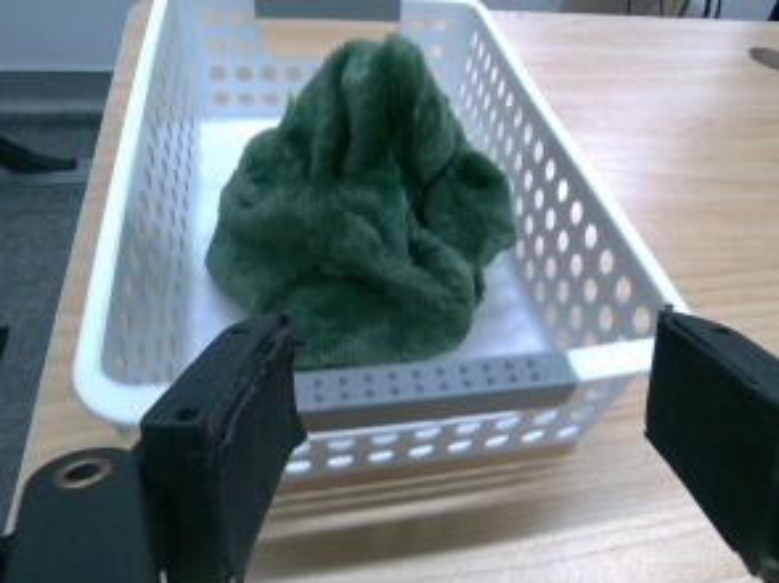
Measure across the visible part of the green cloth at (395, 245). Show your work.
True span ≈ 10.3 cm
Edges: (276, 126), (471, 321)
Span in the image = √((471 - 276)² + (321 - 126)²) = 276 px
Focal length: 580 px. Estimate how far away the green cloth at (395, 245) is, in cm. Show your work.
Depth = focal length · true span / span in the image = 580 · 10.3 / 276 = 21.6 cm
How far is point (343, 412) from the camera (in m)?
0.143
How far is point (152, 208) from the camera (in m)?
0.211
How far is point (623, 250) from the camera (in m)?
0.199
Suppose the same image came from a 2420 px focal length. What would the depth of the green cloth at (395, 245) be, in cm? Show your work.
Depth = focal length · true span / span in the image = 2420 · 10.3 / 276 = 90.3 cm
